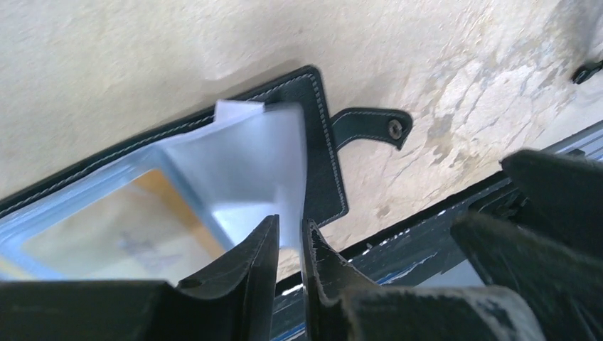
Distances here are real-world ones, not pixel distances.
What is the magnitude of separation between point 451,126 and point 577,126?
0.820 feet

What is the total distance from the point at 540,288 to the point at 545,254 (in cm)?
1.3

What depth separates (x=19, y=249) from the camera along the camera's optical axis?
11.0 centimetres

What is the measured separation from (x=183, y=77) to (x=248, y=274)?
0.266 ft

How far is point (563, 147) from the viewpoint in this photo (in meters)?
0.365

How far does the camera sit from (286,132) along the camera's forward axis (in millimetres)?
142

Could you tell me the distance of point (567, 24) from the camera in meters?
0.227

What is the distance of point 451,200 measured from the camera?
0.297 metres

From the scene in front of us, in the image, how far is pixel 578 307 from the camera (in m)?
0.088

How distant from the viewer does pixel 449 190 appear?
283 mm

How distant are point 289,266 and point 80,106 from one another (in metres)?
0.164

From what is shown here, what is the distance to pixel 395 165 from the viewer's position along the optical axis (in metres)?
0.219

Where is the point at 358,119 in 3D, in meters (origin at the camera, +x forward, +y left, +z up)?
(0.166, -0.028, 0.029)

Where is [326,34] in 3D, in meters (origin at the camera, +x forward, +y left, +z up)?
(0.137, -0.009, 0.063)

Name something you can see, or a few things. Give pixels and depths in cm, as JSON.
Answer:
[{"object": "pale sheet", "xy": [245, 163], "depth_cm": 14.2}]

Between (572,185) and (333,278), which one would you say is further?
(572,185)

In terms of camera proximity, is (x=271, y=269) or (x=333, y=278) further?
(x=271, y=269)

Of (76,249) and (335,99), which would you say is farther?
(335,99)
